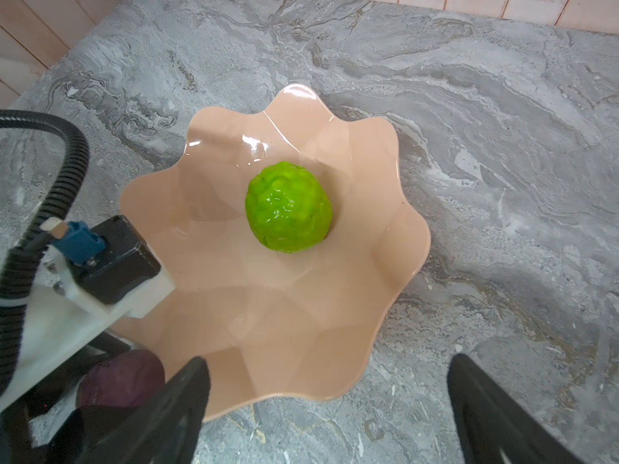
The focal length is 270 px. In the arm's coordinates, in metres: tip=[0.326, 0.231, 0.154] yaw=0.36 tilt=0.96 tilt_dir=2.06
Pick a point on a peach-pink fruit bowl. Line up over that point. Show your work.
Peach-pink fruit bowl: pixel (291, 335)
Where the gripper would land: (344, 368)
Gap right in the picture ≈ -0.044 m
Gap up in the picture ≈ 0.021 m
Picture right, in the arm's axes = (cos(yaw), sin(yaw)) = (cos(0.36), sin(0.36)) = (0.936, 0.352)
Picture up, in the arm's axes = (-sin(yaw), cos(yaw)) = (-0.352, 0.936)
Move = gap right × picture right + gap up × picture up = -0.044 × (0.936, 0.352) + 0.021 × (-0.352, 0.936) = (-0.049, 0.004) m
Target = tip + move = (0.326, 0.231) + (-0.049, 0.004) = (0.277, 0.235) m
Distance to move = √((-0.049)² + 0.004²) = 0.049 m
Already lined up (within 0.02 m)? 0.049 ≥ 0.02, so no
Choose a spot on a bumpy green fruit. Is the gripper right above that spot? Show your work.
Bumpy green fruit: pixel (289, 206)
Where the gripper would land: (344, 368)
Gap right in the picture ≈ -0.038 m
Gap up in the picture ≈ 0.104 m
Picture right, in the arm's axes = (cos(yaw), sin(yaw)) = (cos(0.36), sin(0.36)) = (0.936, 0.352)
Picture up, in the arm's axes = (-sin(yaw), cos(yaw)) = (-0.352, 0.936)
Move = gap right × picture right + gap up × picture up = -0.038 × (0.936, 0.352) + 0.104 × (-0.352, 0.936) = (-0.072, 0.084) m
Target = tip + move = (0.326, 0.231) + (-0.072, 0.084) = (0.254, 0.315) m
Distance to move = √((-0.072)² + 0.084²) = 0.111 m
Lined up (within 0.02 m)? 0.111 ≥ 0.02, so no
